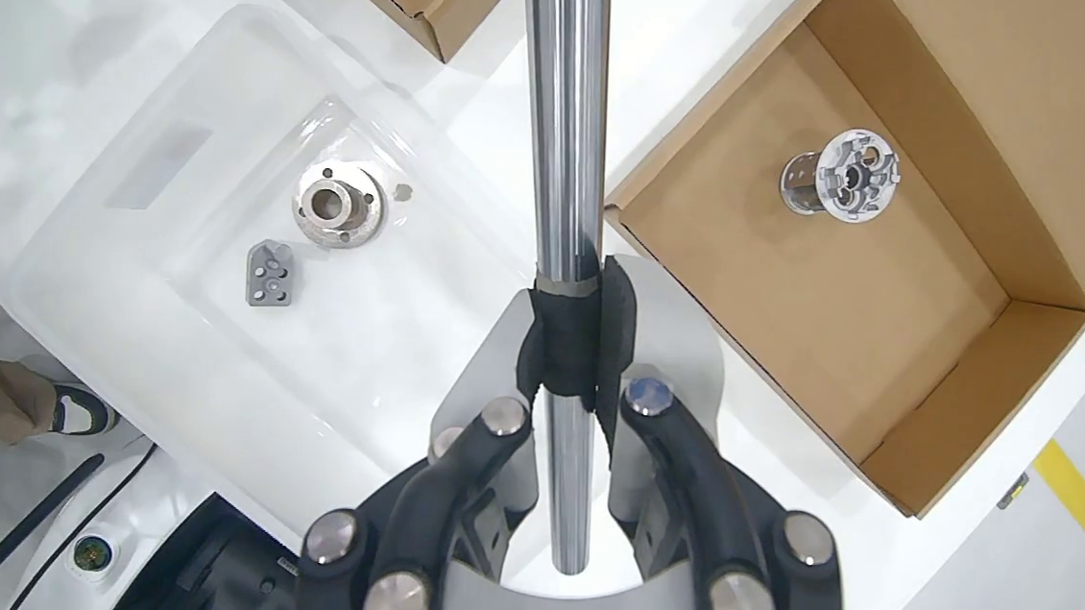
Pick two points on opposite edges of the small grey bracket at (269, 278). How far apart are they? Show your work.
Physical size ≈ 4.3 cm
Endpoints: (269, 306), (271, 241)
Size in pixels = √((271 - 269)² + (306 - 241)²) = 65 px
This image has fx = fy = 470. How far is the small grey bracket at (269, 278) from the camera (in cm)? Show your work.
Depth = focal length × physical size / size in pixels = 470 × 4.3 / 65 = 31.1 cm
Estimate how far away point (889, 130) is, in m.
0.34
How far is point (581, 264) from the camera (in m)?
0.11
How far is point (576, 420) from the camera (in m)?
0.13
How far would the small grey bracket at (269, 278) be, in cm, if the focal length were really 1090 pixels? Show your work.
Depth = focal length × physical size / size in pixels = 1090 × 4.3 / 65 = 72.1 cm
